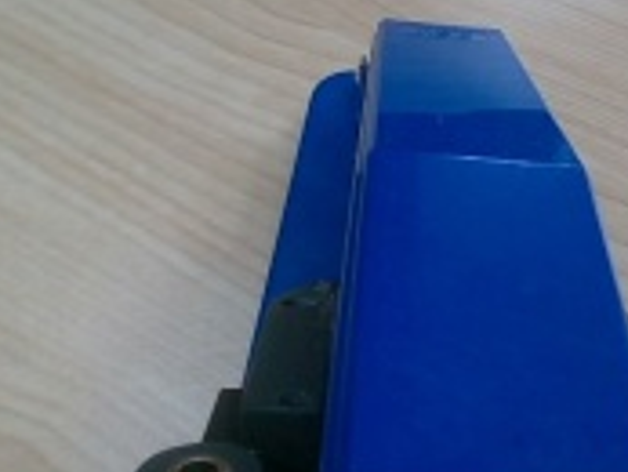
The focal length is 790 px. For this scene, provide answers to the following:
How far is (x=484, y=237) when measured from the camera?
0.085 meters

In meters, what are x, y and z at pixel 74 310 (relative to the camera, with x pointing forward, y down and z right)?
(0.143, 0.014, -0.042)

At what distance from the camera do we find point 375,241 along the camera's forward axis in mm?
85

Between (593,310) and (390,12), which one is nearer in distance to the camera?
(593,310)

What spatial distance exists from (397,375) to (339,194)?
0.259 feet

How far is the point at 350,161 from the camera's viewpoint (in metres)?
0.156

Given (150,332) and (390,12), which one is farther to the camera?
(390,12)

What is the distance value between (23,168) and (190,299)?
4.9 cm

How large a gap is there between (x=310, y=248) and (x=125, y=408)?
0.040m

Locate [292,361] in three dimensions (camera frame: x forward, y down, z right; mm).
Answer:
(86, 14, -2)

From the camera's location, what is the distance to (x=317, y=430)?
76 mm

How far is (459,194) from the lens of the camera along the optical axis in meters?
0.092

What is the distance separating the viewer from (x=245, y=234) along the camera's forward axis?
156 millimetres

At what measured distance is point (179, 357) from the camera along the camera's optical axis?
0.137 meters

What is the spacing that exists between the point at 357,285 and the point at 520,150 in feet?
0.113

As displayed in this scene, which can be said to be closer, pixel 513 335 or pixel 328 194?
pixel 513 335

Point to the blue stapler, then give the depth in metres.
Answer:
[462, 310], 0.076 metres

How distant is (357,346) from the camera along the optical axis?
0.072 meters
